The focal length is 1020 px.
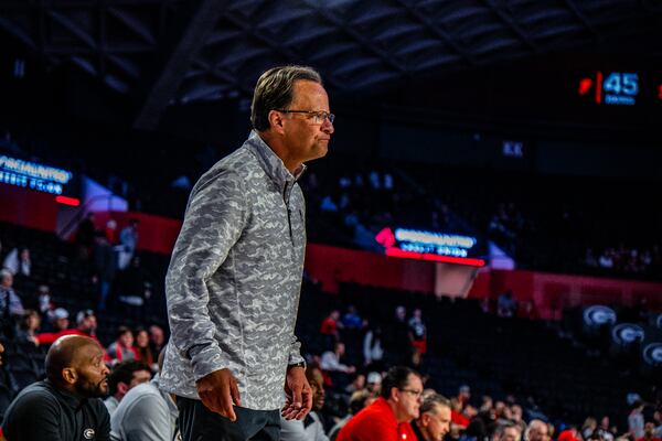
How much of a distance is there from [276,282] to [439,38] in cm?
2713

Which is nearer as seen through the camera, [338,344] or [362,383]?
[362,383]

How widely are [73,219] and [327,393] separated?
387 inches

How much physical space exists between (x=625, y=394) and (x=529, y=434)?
13314 millimetres

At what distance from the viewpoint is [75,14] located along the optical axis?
22453 millimetres

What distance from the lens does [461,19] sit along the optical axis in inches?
1131

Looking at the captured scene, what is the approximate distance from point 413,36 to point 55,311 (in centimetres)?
1884

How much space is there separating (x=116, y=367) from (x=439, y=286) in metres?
23.1

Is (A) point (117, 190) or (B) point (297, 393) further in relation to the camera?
(A) point (117, 190)

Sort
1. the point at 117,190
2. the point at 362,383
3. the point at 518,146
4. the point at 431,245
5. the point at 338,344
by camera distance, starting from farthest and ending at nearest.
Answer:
1. the point at 518,146
2. the point at 431,245
3. the point at 117,190
4. the point at 338,344
5. the point at 362,383

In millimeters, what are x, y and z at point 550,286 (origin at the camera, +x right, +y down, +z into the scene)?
(6084, 1824, 28438)

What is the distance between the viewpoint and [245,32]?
25.0m

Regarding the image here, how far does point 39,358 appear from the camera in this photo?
940 cm

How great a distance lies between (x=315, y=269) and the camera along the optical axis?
27.1 meters

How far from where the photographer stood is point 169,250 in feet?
77.1

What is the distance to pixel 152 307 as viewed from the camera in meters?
16.4

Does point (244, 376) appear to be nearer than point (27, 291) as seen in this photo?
Yes

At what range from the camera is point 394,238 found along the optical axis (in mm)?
26328

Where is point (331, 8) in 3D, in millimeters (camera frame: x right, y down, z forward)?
(14, -5355, 25812)

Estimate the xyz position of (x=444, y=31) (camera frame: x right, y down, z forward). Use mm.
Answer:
(3171, -5305, 28703)

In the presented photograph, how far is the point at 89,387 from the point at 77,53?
65.7 feet

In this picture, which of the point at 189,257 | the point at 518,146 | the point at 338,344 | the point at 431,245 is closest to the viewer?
the point at 189,257

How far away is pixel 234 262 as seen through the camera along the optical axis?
271 cm
